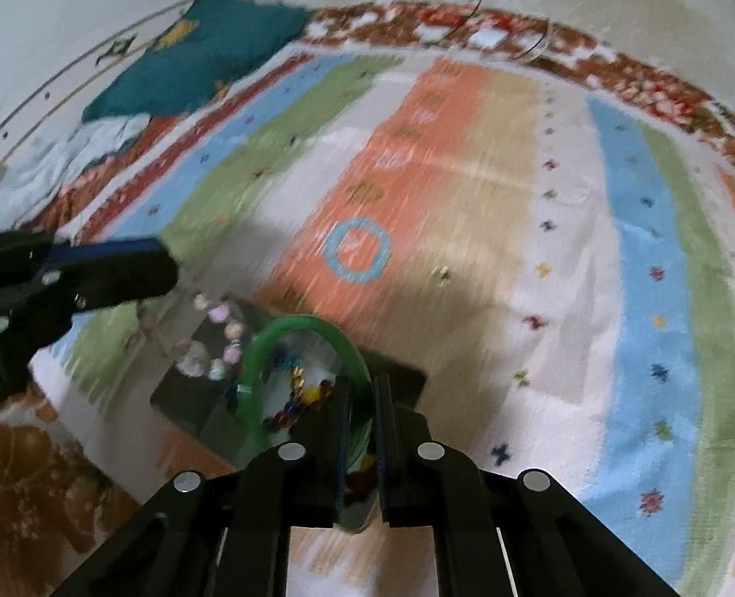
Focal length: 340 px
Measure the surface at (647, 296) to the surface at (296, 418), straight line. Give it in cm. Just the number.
34.5
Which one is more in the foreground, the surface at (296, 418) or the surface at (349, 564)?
surface at (349, 564)
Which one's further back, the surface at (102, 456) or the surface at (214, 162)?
surface at (214, 162)
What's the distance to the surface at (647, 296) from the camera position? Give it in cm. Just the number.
25.3
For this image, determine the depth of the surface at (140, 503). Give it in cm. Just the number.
18.4
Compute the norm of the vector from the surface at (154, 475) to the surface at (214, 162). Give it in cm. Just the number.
40.9
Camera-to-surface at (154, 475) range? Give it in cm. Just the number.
19.8
